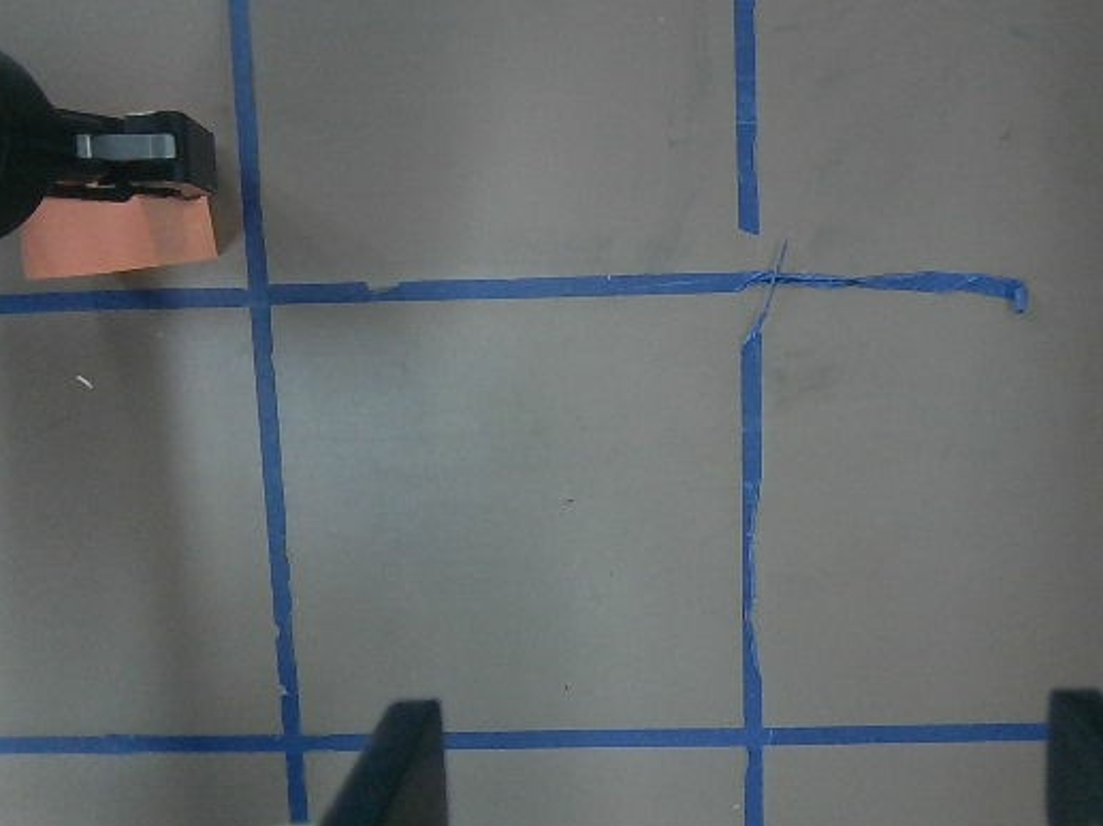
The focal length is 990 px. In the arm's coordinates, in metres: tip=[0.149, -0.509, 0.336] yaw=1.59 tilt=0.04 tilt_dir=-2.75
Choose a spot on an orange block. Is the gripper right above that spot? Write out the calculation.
Orange block: at (71, 240)
Spot straight below the gripper: (704, 430)
Gap right in the picture ≈ -0.279 m
Gap up in the picture ≈ 0.099 m
Picture right, in the arm's axes = (cos(yaw), sin(yaw)) = (cos(1.59), sin(1.59)) = (-0.019, 1.000)
Picture up, in the arm's axes = (-sin(yaw), cos(yaw)) = (-1.000, -0.019)
Move = gap right × picture right + gap up × picture up = -0.279 × (-0.019, 1.000) + 0.099 × (-1.000, -0.019) = (-0.094, -0.281) m
Goal = tip + move = (0.149, -0.509) + (-0.094, -0.281) = (0.055, -0.790) m
Length of the move = √((-0.094)² + (-0.281)²) = 0.296 m
Lined up (within 0.02 m)? 0.296 ≥ 0.02, so no
